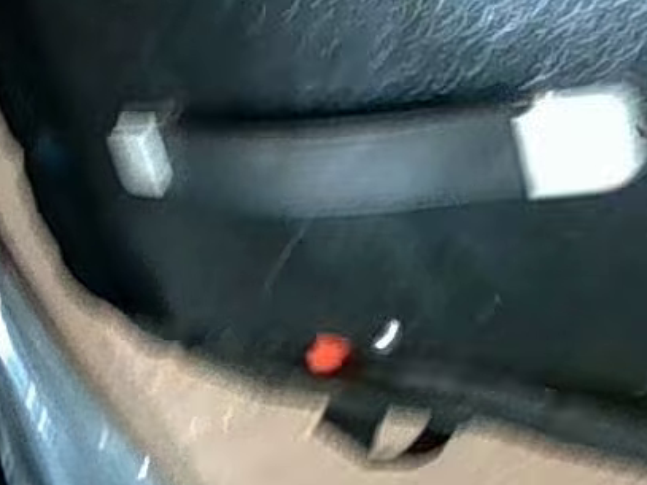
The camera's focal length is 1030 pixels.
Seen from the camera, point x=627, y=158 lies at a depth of 10.6 in.
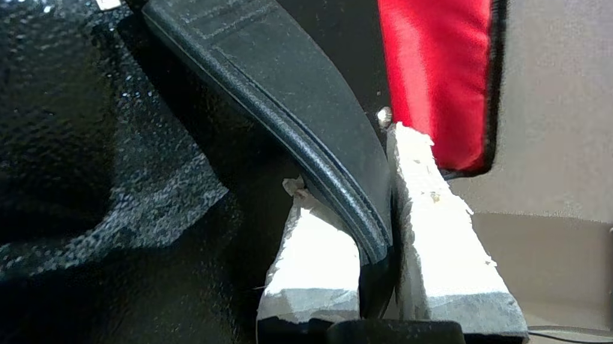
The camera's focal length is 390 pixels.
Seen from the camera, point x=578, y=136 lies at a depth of 10.5 in.
